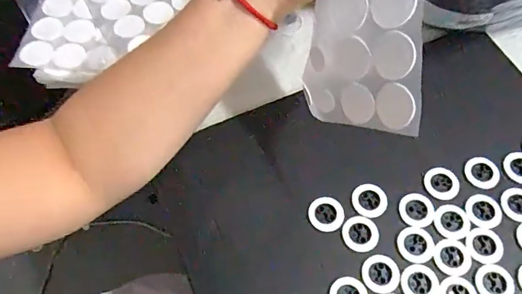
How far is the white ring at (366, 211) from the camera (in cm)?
36.8
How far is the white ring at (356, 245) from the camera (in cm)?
35.5
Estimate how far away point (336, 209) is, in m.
0.358
